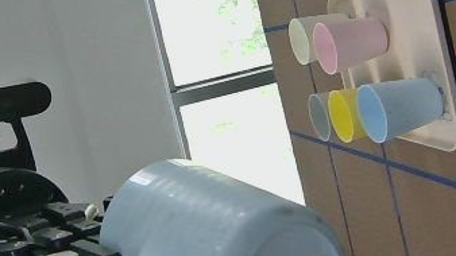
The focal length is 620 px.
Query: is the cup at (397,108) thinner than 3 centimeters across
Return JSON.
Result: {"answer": false}
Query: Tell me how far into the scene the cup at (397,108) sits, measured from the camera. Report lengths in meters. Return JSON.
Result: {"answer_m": 0.775}
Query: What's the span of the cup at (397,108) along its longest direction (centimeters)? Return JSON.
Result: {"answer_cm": 10.0}
